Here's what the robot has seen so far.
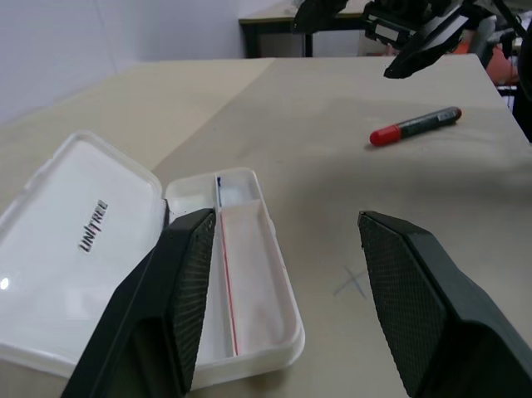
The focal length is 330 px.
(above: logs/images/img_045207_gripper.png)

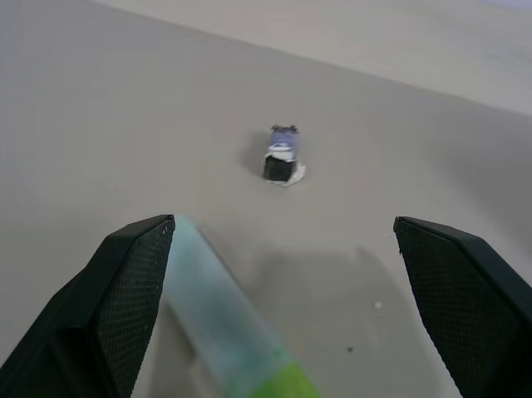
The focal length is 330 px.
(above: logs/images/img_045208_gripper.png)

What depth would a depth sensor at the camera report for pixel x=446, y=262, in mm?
77
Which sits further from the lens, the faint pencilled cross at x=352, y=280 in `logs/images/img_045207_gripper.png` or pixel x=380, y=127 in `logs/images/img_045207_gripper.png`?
pixel x=380, y=127 in `logs/images/img_045207_gripper.png`
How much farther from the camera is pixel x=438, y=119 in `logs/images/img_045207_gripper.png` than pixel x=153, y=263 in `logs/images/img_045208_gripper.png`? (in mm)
282
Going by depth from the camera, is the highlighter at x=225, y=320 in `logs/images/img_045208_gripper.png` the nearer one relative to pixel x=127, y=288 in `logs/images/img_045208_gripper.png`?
no
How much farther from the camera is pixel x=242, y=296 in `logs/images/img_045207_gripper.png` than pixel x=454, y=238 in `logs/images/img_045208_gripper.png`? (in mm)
125
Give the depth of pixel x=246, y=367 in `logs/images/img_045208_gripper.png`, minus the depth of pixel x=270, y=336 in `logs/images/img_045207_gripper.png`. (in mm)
-81
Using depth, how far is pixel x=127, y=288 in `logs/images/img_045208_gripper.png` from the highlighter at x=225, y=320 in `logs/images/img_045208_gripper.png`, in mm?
47
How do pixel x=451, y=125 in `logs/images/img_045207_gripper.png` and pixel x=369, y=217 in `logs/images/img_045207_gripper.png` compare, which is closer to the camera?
pixel x=369, y=217 in `logs/images/img_045207_gripper.png`
